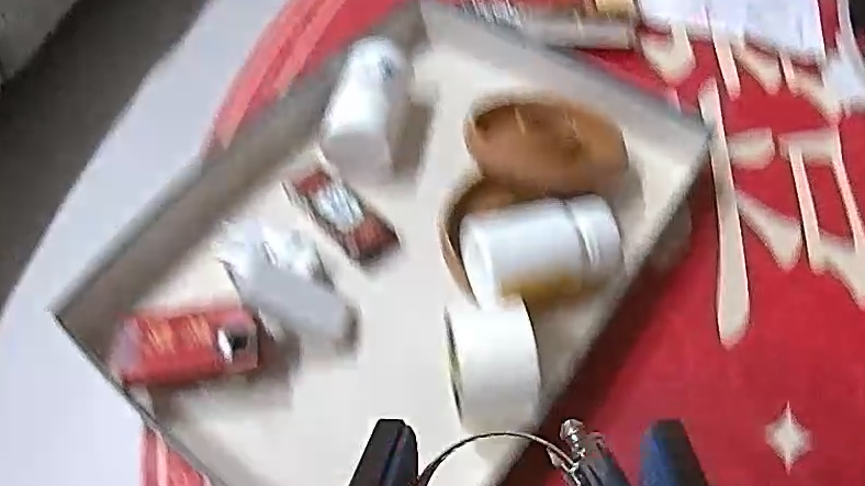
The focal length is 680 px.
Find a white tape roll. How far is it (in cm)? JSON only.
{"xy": [491, 346], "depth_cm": 25.2}
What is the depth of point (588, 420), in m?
0.293
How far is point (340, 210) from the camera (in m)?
0.324
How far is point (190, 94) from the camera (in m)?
0.981
